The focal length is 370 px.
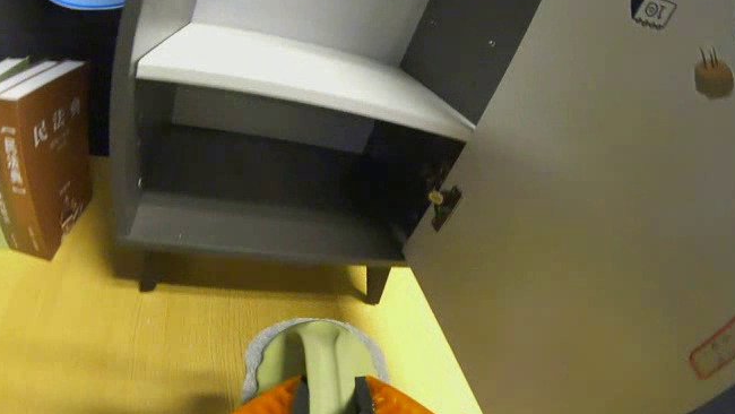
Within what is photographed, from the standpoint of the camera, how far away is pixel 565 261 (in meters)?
0.270

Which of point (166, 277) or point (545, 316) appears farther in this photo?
point (166, 277)

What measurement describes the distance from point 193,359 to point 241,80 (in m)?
0.348

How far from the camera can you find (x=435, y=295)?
40.3cm

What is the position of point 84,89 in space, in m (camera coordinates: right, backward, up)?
(-0.402, -0.378, 0.197)

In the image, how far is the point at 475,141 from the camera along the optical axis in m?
0.384

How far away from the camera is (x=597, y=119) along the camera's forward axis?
0.254 m

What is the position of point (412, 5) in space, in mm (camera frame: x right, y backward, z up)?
(85, -529, 390)

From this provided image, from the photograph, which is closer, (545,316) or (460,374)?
(545,316)

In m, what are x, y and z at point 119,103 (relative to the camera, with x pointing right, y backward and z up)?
(-0.212, -0.249, 0.104)

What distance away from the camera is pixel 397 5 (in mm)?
525

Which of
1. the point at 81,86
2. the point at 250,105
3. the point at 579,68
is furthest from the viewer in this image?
the point at 250,105

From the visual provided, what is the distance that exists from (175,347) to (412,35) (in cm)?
65.0

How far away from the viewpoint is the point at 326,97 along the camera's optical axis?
307 millimetres

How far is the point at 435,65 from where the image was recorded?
494mm

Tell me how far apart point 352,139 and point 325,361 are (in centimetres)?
55.2

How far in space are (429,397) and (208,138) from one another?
0.555 meters

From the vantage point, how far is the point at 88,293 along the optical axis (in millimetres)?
353

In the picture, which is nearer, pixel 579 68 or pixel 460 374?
pixel 579 68

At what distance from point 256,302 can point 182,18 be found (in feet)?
1.486

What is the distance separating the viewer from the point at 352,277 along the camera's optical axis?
1.867 ft

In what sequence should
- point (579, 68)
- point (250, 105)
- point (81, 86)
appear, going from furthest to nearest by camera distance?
point (250, 105) > point (81, 86) > point (579, 68)

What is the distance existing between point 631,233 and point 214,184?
46.1 centimetres
